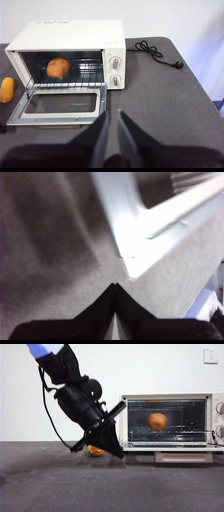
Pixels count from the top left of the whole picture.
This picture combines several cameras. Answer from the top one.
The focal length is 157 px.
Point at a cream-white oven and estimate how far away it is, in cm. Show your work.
Location: (70, 33)
Edge pixels: (17, 73), (125, 72)
Size in pixels = √((125 − 17)² + (73 − 72)²) = 108 px
Actual size ≈ 35.6 cm
Depth = focal length × actual size ÷ size in pixels = 157 × 35.6 ÷ 108 = 51.8 cm
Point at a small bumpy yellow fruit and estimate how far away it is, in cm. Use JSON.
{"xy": [7, 89], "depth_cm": 57.3}
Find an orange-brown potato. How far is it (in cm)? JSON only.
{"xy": [57, 67], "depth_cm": 51.2}
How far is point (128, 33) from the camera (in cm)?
90.3
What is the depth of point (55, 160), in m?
0.052
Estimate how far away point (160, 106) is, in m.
0.557
